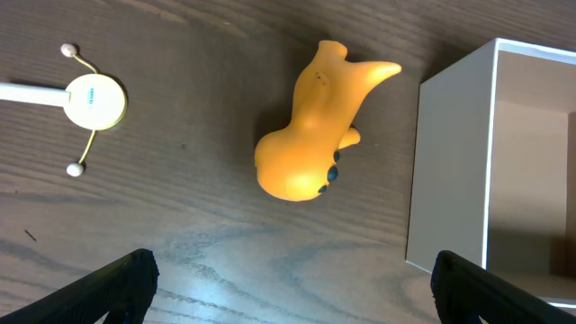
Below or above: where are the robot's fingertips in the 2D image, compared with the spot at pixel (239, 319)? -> Above.
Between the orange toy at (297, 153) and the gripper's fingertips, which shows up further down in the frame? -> The gripper's fingertips.
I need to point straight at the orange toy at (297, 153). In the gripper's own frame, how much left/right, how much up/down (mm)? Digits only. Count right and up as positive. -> (6, -20)
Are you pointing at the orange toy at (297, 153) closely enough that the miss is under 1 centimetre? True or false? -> False.
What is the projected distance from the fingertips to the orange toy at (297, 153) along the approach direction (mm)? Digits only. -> 133
